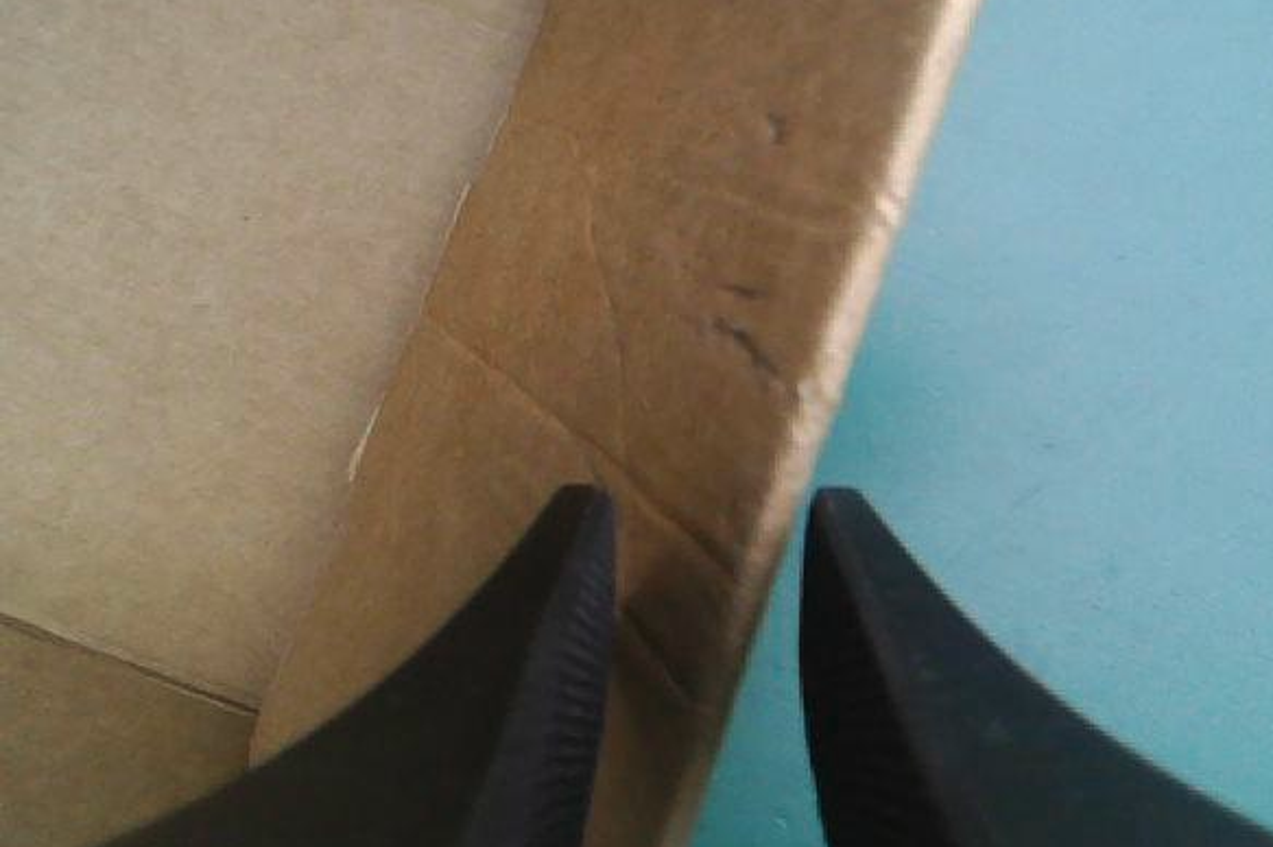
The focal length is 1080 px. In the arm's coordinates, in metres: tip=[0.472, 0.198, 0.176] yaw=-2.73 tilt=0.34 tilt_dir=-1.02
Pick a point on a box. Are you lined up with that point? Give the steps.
Box: pixel (317, 343)
Spot straight below the gripper: (708, 564)
Offset right in the image: about -0.081 m
Offset up in the image: about 0.016 m
Image right, in the arm's axes = (cos(yaw), sin(yaw)) = (cos(-2.73), sin(-2.73)) = (-0.916, -0.400)
Image up, in the arm's axes = (-sin(yaw), cos(yaw)) = (0.400, -0.916)
Move = offset right * image right + offset up * image up = -0.081 * (-0.916, -0.400) + 0.016 * (0.400, -0.916) = (0.081, 0.018) m
Goal = tip + move = (0.472, 0.198) + (0.081, 0.018) = (0.553, 0.216) m
Length of the move = sqrt(0.081^2 + 0.018^2) = 0.083 m
Lined up (within 0.02 m)? 0.083 >= 0.02, so no
